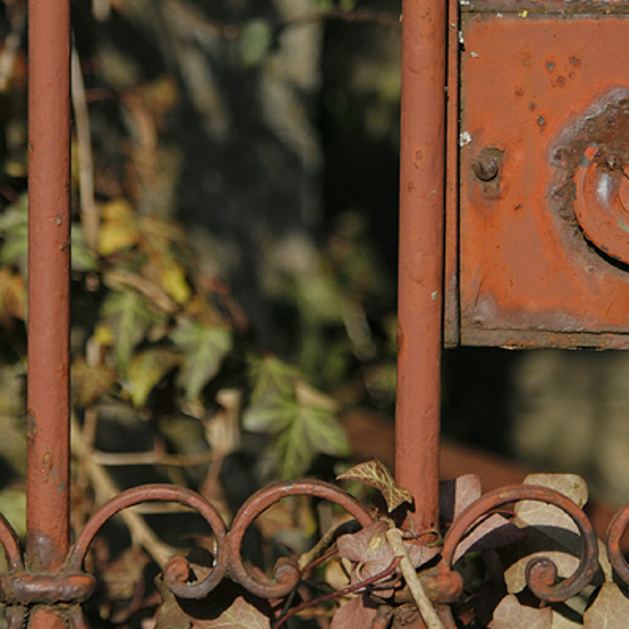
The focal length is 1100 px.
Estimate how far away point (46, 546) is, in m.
0.39
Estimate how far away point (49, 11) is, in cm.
37.8
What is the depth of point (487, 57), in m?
0.39
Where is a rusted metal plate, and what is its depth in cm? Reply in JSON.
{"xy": [610, 173], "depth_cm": 38.2}
